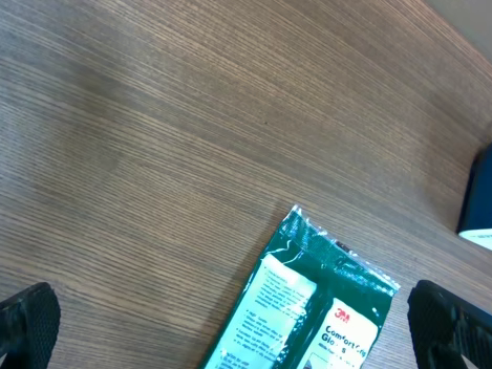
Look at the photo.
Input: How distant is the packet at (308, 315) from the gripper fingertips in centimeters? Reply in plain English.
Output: Estimated at 20.2 centimetres.
